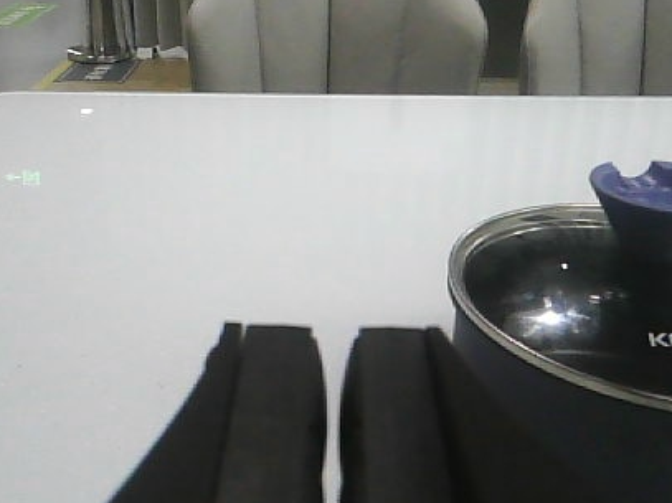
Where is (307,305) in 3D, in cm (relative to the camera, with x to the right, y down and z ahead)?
(-1.7, 3.4, 50.6)

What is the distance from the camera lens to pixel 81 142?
76.2 cm

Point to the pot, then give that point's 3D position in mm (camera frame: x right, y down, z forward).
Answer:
(613, 409), at (96, 54, 286)

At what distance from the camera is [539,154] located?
75.8 cm

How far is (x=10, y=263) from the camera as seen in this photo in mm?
550

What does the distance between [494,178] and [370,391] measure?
0.623 m

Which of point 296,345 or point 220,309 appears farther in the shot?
point 220,309

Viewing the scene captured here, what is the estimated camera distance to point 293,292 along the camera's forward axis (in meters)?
0.521

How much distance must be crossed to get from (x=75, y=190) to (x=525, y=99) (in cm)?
51.3

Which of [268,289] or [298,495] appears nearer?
[298,495]

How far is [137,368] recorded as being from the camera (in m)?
0.446

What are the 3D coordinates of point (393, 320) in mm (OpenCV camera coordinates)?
(35, 41, 492)

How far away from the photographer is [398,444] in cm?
9.1

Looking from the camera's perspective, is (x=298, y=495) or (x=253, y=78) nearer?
(x=298, y=495)

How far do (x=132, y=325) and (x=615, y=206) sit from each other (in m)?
0.290

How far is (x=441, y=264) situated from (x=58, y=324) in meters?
0.250

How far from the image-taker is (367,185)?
0.683 metres

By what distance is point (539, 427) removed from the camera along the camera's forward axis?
31.0cm
